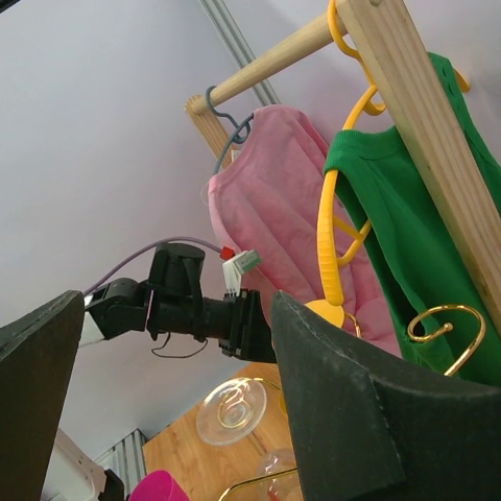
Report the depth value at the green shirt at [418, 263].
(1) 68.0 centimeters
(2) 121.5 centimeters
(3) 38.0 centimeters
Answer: 3
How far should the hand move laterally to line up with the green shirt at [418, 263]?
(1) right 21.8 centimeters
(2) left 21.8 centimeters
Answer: 1
